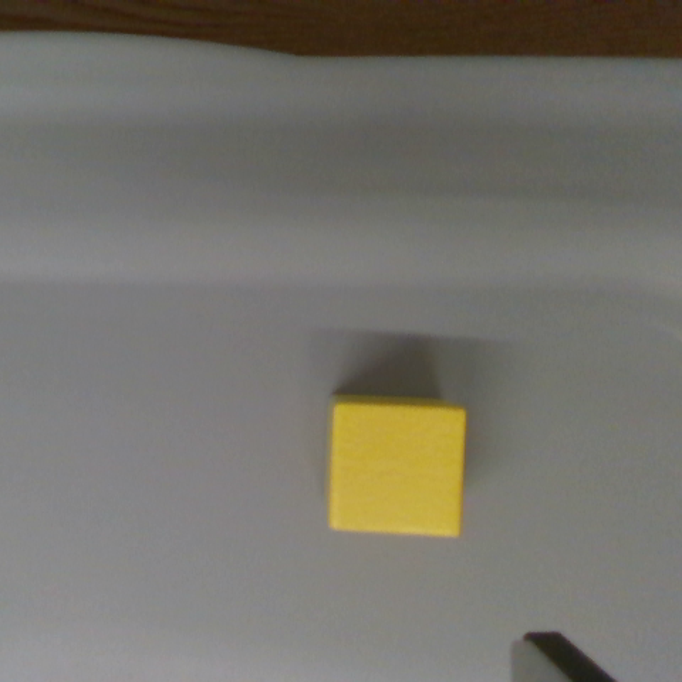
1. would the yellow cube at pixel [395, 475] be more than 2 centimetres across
Yes
